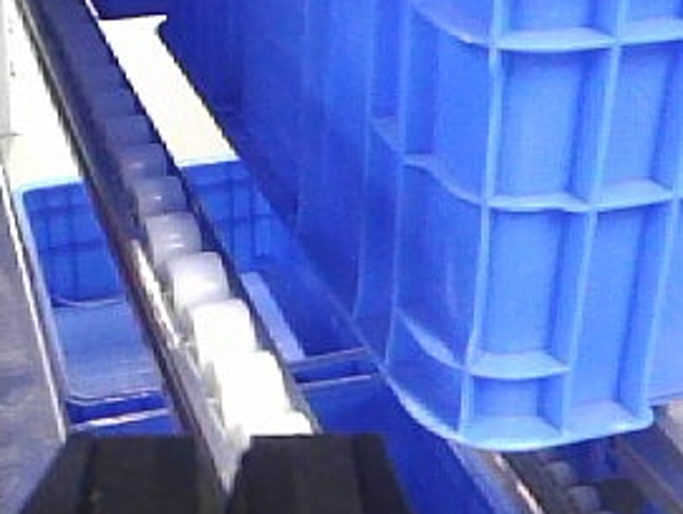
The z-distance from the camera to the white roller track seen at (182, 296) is 0.44 meters.
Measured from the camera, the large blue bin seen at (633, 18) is 0.34 meters away.
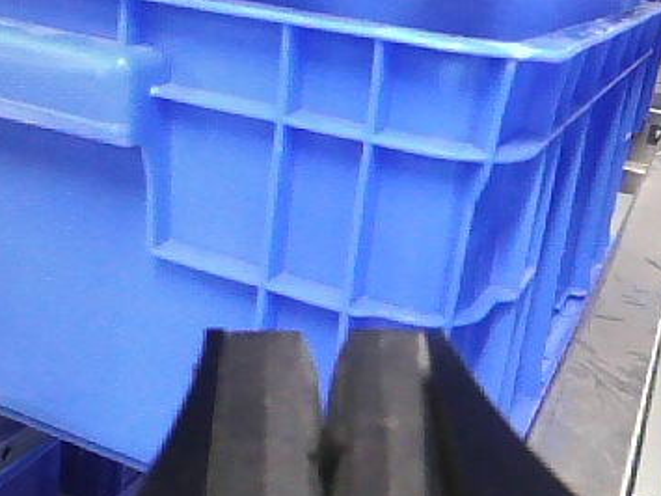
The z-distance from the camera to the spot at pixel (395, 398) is 0.10 meters.
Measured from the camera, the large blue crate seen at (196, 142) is 0.27 meters away.
